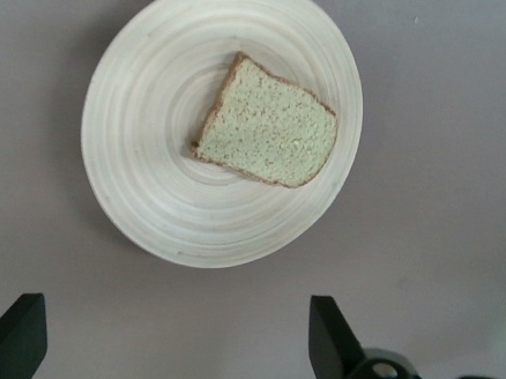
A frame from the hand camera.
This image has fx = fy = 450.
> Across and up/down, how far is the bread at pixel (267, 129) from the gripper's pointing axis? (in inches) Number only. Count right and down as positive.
[2.9, -2.3]
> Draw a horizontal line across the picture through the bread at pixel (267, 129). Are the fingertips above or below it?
Below
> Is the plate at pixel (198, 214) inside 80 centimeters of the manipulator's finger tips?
Yes
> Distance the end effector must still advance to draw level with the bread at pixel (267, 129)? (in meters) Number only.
0.315
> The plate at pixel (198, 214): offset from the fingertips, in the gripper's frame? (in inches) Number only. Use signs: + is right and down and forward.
[0.1, 1.3, 12.8]
